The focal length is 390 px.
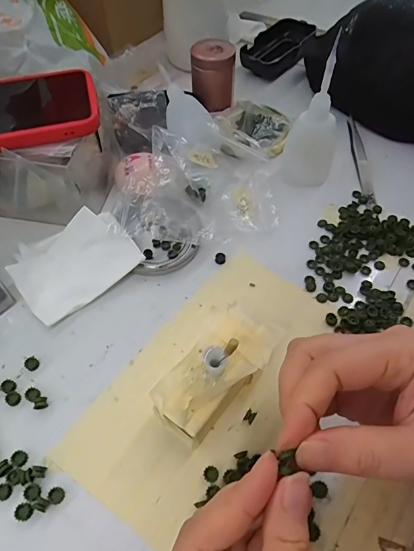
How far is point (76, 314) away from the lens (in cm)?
29.2

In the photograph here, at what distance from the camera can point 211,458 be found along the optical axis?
234 millimetres

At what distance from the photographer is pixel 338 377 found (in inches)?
6.79

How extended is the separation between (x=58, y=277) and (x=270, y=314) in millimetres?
165

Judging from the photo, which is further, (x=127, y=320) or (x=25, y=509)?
(x=127, y=320)

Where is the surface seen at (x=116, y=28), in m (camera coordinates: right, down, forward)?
(-0.109, -0.298, 0.467)

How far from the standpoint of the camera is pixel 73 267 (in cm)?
30.2

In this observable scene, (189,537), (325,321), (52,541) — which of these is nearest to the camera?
(189,537)

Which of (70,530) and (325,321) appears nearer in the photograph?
(70,530)

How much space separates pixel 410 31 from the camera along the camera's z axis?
0.36 metres

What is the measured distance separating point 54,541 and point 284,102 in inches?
19.07

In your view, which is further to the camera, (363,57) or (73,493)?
(363,57)

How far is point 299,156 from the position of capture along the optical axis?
0.35 metres

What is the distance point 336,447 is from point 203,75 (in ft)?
1.19

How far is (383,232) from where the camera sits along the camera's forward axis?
32.0 centimetres

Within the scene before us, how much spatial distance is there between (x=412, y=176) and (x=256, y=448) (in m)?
0.29

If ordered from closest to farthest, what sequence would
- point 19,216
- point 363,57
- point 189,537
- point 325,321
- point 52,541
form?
point 189,537 < point 52,541 < point 325,321 < point 19,216 < point 363,57

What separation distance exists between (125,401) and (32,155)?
18.7cm

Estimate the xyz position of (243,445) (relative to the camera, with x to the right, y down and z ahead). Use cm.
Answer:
(2.2, 10.4, 23.5)

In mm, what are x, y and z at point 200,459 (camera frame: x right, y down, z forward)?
(-4, 111, 234)

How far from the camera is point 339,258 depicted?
12.26 inches

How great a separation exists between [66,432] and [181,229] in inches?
6.96

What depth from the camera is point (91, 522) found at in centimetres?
21.8
